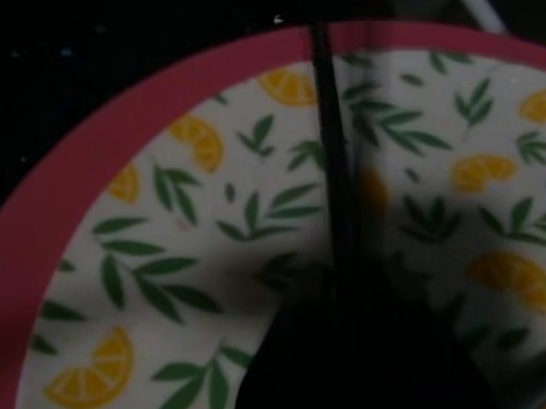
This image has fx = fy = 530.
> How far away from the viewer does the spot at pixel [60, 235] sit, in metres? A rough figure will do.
0.13 m.
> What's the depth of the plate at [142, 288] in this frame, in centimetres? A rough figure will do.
12 cm.
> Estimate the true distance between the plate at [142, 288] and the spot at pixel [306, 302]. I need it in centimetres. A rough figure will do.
4 cm.
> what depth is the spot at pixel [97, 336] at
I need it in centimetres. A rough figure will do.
11 cm.
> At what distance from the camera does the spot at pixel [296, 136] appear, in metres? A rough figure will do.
0.15 m.
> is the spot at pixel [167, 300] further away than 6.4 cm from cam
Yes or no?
Yes.
